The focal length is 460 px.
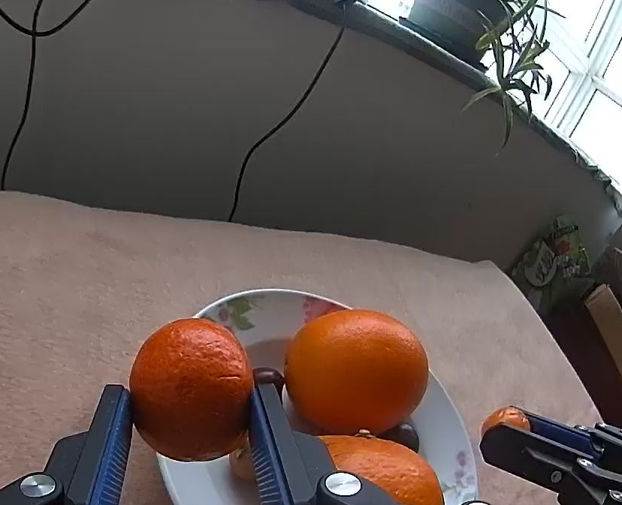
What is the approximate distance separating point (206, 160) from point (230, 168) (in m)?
0.030

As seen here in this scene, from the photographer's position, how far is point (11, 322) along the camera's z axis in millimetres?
188

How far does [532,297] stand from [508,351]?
0.540 meters

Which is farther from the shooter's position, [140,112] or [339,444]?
[140,112]

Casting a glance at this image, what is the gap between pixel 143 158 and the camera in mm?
417

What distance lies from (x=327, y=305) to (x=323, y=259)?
0.336ft

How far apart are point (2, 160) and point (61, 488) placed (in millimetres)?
389

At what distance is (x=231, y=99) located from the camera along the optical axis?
42.2cm

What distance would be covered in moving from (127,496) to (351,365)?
0.112m

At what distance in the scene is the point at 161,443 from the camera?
0.353 ft

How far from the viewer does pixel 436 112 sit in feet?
1.811

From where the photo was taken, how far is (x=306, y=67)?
0.436 m

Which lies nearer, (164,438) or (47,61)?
(164,438)

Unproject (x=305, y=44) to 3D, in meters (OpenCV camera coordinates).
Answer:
(0.004, -0.202, 0.421)

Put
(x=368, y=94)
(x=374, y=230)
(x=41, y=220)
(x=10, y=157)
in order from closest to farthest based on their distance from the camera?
1. (x=41, y=220)
2. (x=10, y=157)
3. (x=368, y=94)
4. (x=374, y=230)

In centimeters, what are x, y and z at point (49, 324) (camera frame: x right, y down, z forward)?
(-12.8, 3.6, 20.0)

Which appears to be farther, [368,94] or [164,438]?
[368,94]

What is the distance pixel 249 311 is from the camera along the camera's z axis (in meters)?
0.241

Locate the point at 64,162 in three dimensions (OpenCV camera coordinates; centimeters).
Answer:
(-22.5, -8.8, 38.1)

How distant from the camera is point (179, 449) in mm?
108

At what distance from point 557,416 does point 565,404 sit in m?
0.031

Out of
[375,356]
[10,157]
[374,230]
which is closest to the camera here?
[375,356]

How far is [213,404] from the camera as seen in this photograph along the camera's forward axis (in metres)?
0.108
